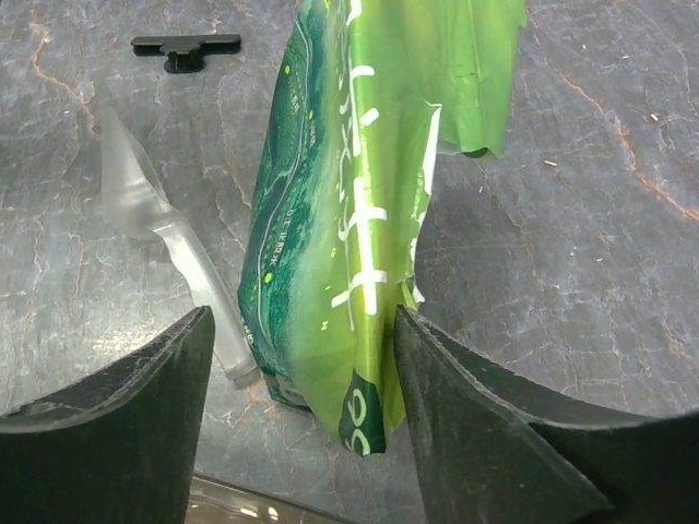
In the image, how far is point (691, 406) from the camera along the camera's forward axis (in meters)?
0.320

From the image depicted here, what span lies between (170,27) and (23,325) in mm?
309

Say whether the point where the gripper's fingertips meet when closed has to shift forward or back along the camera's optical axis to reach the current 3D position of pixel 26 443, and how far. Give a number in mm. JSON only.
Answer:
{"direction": "back", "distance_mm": 100}

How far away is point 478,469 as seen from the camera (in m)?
0.080

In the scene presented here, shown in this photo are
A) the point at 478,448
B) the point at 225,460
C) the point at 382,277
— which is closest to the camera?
the point at 478,448

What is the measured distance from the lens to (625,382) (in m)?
0.324

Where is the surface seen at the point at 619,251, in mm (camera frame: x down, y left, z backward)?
(-8, -199, -365)

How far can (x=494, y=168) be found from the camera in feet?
1.283

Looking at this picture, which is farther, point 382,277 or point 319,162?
point 319,162

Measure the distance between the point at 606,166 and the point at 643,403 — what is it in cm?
18.7

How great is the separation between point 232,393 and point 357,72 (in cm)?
22.7

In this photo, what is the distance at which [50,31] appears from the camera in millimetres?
436

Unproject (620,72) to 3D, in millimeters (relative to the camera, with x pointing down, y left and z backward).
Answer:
(-171, -243, -443)

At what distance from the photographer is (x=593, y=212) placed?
1.242 feet

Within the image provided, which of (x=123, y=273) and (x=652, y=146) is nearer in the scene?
(x=123, y=273)

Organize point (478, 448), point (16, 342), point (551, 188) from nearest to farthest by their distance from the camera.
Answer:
point (478, 448)
point (16, 342)
point (551, 188)

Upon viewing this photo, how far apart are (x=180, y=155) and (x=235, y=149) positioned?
0.046 meters

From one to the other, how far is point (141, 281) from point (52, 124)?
180 millimetres

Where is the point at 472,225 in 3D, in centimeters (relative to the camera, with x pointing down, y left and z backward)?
(-2.8, -9.2, -36.8)

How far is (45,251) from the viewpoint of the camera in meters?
0.338

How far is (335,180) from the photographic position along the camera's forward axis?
0.164 meters

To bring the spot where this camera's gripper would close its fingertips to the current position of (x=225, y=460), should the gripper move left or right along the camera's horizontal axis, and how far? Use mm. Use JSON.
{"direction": "left", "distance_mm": 63}

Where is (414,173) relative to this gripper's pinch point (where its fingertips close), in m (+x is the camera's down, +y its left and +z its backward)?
(-0.047, -0.036, -0.006)

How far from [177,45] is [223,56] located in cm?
4.2

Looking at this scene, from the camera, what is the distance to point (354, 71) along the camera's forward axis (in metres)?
0.153

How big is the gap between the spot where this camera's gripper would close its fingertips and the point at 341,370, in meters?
0.020

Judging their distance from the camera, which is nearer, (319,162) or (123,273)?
(319,162)
